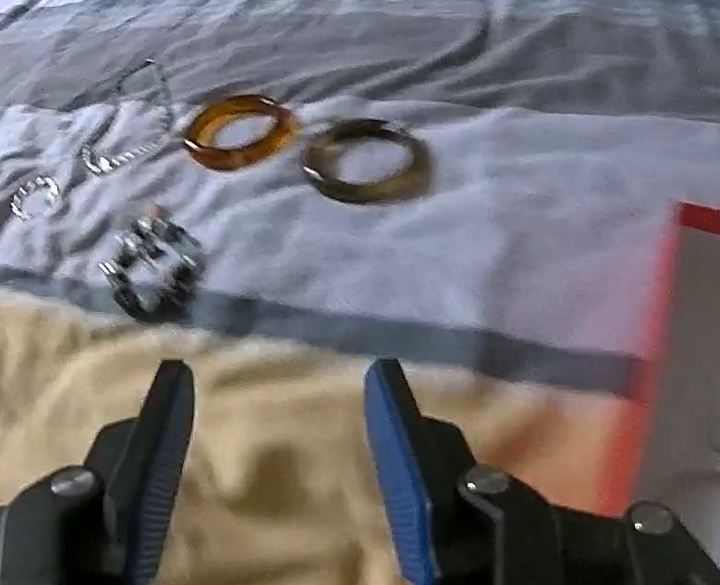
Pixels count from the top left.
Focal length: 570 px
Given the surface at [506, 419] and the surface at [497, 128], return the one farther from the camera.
The surface at [497, 128]
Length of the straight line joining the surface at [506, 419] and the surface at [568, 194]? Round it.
15 centimetres
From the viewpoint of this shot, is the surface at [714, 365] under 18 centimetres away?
No
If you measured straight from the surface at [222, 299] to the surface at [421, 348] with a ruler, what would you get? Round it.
11 centimetres
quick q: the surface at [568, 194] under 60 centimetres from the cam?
Yes
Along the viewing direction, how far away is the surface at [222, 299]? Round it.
30 centimetres
